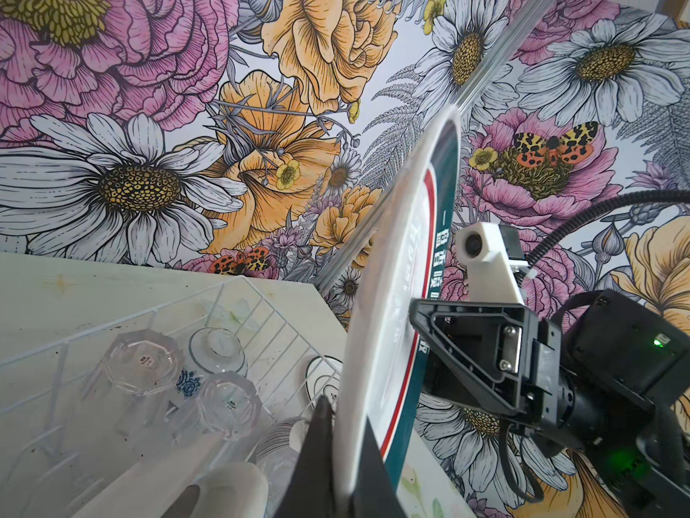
Where along the depth axis is the spot at (518,352), counting from the camera? Tell me briefly. -> Around 184 millimetres.
Next, the distance between the spot at (334,116) and the spot at (487,165). Answer in a sentence. -> It comes to 413 millimetres.
Of the spot at (19,55) and the spot at (189,216), which has the smaller depth? Tell me briefly. -> the spot at (19,55)
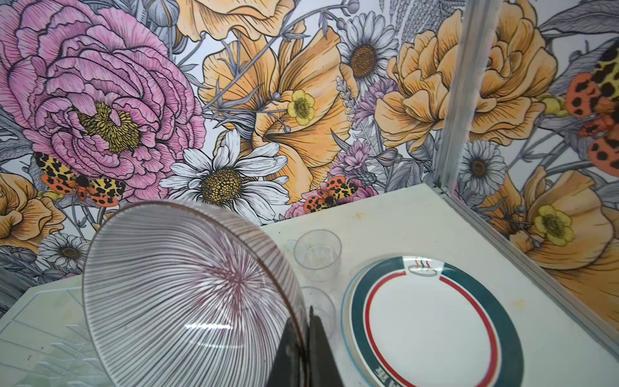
Where along the depth axis is the spot at (393,289), counting from the camera? Tell me briefly. -> Around 348 millimetres.
Next, the distance between the spot at (159,44) and the spot at (393,289). Answer in a sentence. -> It comes to 547 millimetres.
Of the spot at (483,193) and the spot at (159,44), which has the smaller depth? Tell me briefly. -> the spot at (159,44)
